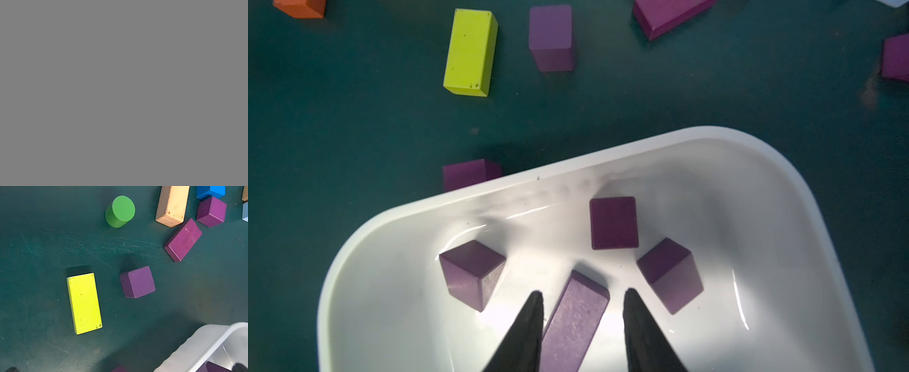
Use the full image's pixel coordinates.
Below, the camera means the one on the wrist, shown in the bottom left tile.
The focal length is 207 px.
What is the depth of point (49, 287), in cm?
23.2
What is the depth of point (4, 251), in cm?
22.0
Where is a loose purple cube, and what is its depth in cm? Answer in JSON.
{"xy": [137, 281], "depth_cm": 24.1}
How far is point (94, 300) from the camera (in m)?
0.233
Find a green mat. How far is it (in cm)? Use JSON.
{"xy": [25, 244], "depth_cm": 22.8}
